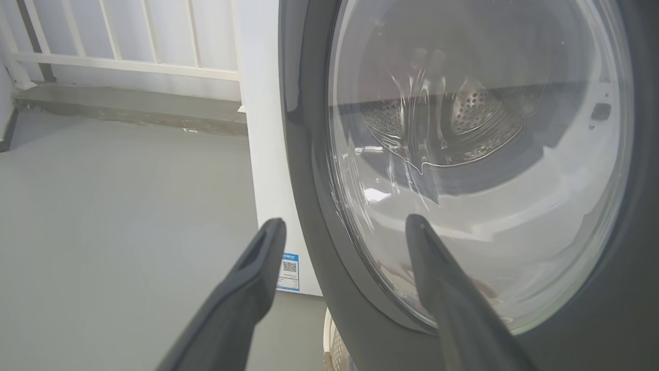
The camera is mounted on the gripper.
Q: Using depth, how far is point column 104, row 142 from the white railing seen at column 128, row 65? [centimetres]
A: Around 30.9 cm.
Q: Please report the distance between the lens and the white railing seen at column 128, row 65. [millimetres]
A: Around 1195 mm.
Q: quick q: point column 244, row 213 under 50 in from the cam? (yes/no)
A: Yes.
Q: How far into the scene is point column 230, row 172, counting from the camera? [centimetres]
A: Around 102.6 cm.
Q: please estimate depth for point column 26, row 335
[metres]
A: Around 0.567 m.
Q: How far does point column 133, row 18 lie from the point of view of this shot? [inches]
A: Around 42.9 in.
